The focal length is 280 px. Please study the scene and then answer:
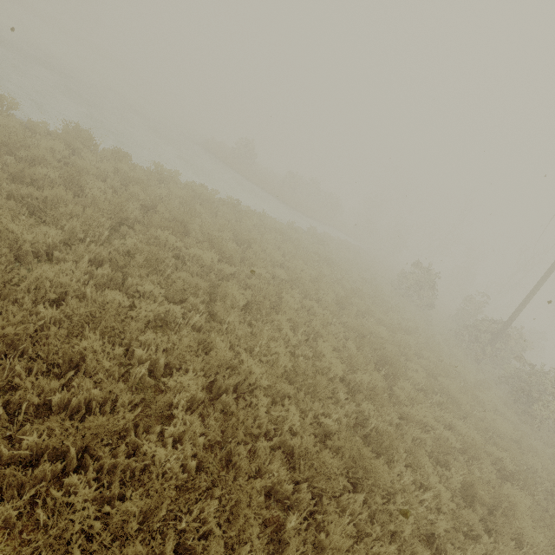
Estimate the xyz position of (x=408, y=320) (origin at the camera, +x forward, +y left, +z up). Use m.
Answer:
(13.45, -6.37, -2.08)

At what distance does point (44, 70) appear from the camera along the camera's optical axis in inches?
631

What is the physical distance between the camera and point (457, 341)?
1521 centimetres

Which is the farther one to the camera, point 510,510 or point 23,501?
point 510,510

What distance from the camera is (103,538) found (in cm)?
240

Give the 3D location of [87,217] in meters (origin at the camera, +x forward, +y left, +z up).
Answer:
(5.52, 3.79, 1.20)

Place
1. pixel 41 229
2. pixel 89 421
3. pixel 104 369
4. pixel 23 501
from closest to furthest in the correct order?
pixel 23 501 → pixel 89 421 → pixel 104 369 → pixel 41 229

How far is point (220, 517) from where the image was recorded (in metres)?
2.85

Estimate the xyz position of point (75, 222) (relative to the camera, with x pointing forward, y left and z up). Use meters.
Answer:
(5.27, 3.83, 1.04)

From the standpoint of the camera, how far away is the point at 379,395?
602cm

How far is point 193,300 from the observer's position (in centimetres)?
561

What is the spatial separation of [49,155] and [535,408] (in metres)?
17.8

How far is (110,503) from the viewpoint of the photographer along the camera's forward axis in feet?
8.79

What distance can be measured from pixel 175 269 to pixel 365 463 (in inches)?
203

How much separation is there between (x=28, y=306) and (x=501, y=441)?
11.1 metres

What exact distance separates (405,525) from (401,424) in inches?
99.3

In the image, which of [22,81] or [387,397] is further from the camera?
[22,81]

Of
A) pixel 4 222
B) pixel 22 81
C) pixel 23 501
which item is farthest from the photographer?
pixel 22 81

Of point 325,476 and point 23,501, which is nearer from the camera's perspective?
point 23,501

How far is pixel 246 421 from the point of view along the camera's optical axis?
377 centimetres

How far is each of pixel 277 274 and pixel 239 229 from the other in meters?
2.90

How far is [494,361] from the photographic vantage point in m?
16.0
